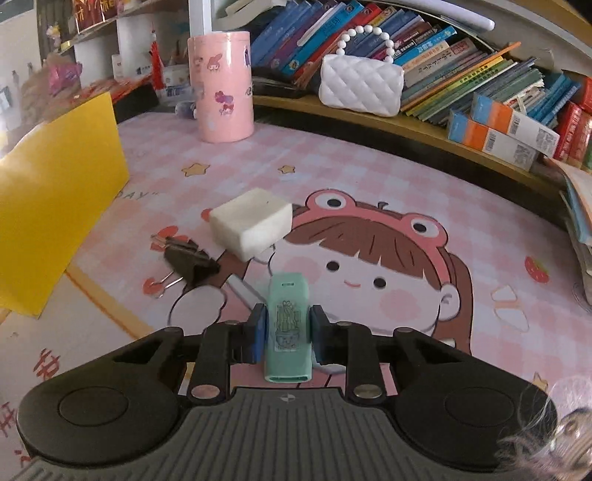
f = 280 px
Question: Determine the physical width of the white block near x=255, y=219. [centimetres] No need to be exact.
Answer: Looks like 6 cm.

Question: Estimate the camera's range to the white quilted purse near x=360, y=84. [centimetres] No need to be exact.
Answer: The white quilted purse near x=360, y=84 sits about 34 cm away.

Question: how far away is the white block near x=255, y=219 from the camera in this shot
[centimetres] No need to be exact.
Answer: The camera is 20 cm from the white block near x=255, y=219.

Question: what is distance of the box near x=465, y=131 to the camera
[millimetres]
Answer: About 306 mm from the camera.

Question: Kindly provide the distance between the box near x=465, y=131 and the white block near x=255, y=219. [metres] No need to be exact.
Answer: 0.33 m

